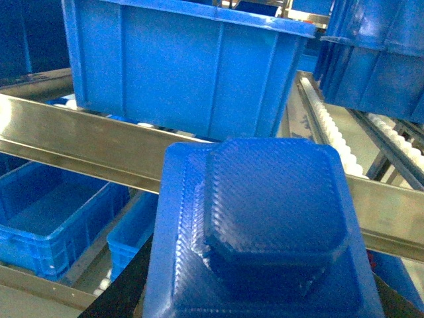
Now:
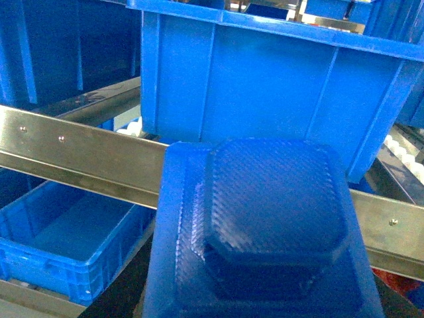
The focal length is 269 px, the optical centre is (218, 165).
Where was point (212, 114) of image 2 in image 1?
[131, 88]
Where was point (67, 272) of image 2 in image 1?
[30, 247]
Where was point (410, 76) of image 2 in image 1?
[288, 48]
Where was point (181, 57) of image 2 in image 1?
[98, 36]
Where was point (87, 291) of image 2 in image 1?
[51, 266]
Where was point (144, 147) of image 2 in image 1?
[66, 116]
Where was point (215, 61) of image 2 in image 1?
[126, 39]
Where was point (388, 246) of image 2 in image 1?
hidden
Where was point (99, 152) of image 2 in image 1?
[31, 123]
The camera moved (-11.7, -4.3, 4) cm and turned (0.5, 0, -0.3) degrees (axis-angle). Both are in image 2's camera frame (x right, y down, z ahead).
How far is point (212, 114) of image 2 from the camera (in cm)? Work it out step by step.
Same point in image 1: (131, 88)
Lens distortion: small
With the camera's turn undone = (131, 88) rotated by (-0.5, 0, 0.3) degrees = (132, 90)
Parallax in x = 132 - 212 = -80 px
Pixels from centre = 132 - 218 = -86 px
Depth = (focal length * move right - pixels from centre * move ahead) / parallax = (269 * (-11.7) - (-86) * 4) / (-80) = (-3147.3 - (-344)) / (-80) = -2803.3 / (-80) = 35.0 cm
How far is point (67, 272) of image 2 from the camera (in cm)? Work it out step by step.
Same point in image 1: (30, 247)
Lens distortion: small
With the camera's turn undone = (30, 247) rotated by (-0.5, 0, 0.3) degrees = (29, 249)
Parallax in x = 29 - 67 = -38 px
Pixels from centre = 29 - 218 = -189 px
Depth = (focal length * move right - pixels from centre * move ahead) / parallax = (269 * (-11.7) - (-189) * 4) / (-38) = (-3147.3 - (-756)) / (-38) = -2391.3 / (-38) = 62.9 cm
